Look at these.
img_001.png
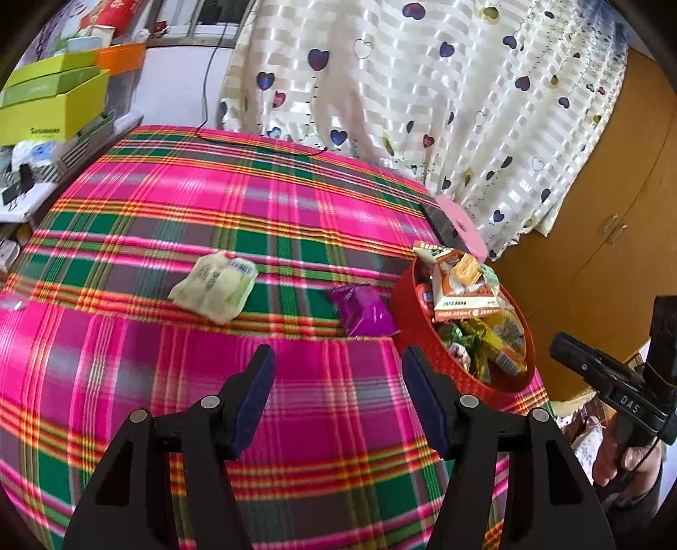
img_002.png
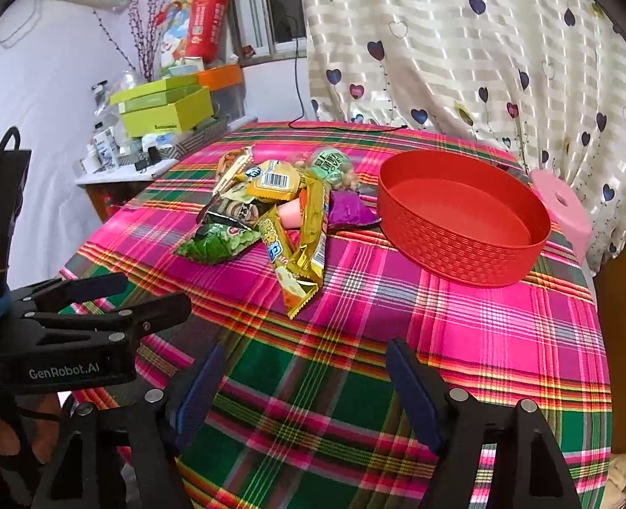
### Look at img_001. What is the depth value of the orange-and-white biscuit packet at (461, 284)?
That's 238 mm.

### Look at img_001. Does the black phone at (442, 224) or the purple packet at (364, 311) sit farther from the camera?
The black phone.

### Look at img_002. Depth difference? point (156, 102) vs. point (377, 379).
Just about 354 mm.

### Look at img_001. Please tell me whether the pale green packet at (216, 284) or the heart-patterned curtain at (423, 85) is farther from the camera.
The heart-patterned curtain is deeper.

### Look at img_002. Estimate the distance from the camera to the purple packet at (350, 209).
The purple packet at (350, 209) sits about 275 mm away.

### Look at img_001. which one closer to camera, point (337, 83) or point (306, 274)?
The closer one is point (306, 274).

